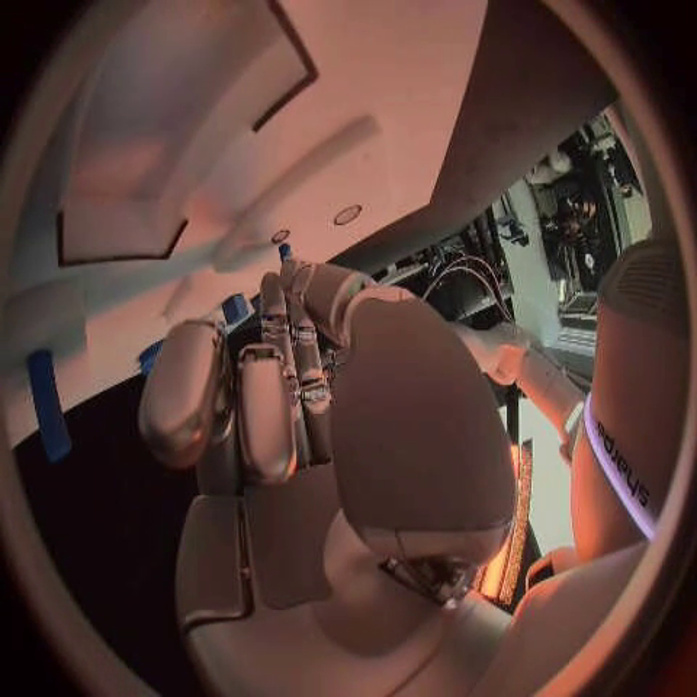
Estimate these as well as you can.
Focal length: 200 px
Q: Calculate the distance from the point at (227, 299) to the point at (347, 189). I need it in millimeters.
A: Approximately 128 millimeters.
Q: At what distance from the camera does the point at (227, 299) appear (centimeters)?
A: Approximately 15.8 centimeters.
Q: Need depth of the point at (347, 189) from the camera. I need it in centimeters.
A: Approximately 10.3 centimeters.
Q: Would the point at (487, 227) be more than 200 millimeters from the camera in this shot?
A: Yes.
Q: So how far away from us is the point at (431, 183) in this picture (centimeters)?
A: Approximately 14.6 centimeters.
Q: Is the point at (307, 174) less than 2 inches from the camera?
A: No.
